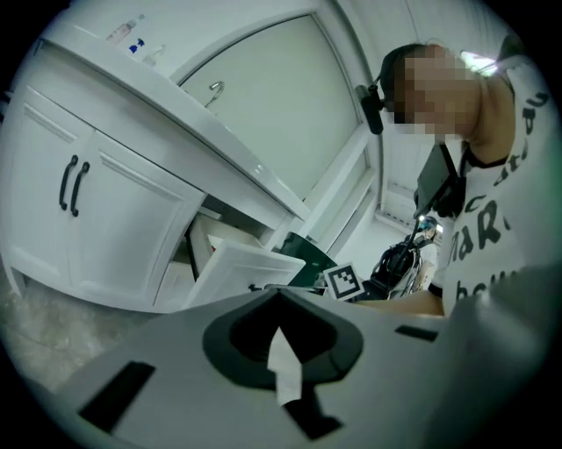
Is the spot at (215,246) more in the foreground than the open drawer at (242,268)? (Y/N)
N
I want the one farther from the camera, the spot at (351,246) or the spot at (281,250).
the spot at (351,246)
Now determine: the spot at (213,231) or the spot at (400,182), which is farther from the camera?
the spot at (400,182)
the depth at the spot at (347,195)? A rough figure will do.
219 cm
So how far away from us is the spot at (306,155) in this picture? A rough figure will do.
125 cm
